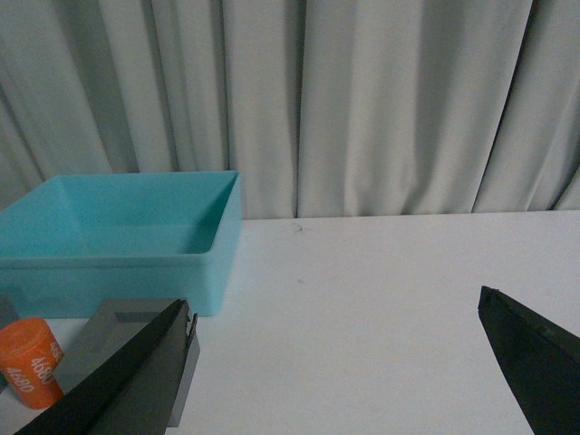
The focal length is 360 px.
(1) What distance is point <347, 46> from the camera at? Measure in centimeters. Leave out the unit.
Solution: 48.4
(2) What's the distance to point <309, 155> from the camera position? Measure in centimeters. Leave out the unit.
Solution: 59.0
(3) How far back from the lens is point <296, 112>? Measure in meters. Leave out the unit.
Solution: 0.567
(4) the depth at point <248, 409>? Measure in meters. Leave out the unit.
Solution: 0.354
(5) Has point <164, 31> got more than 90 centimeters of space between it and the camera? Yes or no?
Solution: no
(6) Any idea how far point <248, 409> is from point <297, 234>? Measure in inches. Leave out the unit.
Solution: 12.5
